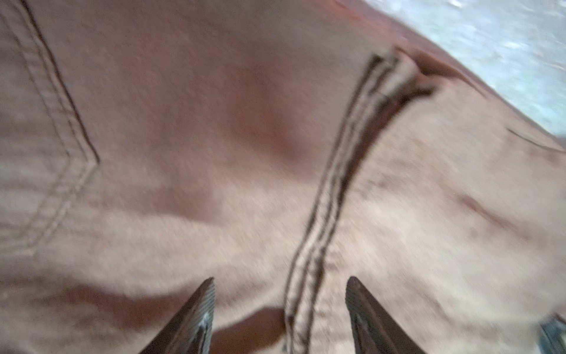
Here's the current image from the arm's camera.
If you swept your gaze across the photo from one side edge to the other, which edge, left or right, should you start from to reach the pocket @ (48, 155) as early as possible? left
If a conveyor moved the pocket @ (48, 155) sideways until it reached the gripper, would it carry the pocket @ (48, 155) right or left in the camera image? right
